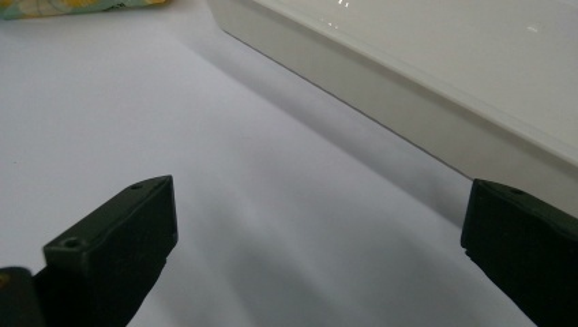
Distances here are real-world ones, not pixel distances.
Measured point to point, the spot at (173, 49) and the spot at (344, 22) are 4 inches apart.
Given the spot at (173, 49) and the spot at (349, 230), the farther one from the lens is the spot at (173, 49).
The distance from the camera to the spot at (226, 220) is 5 inches.
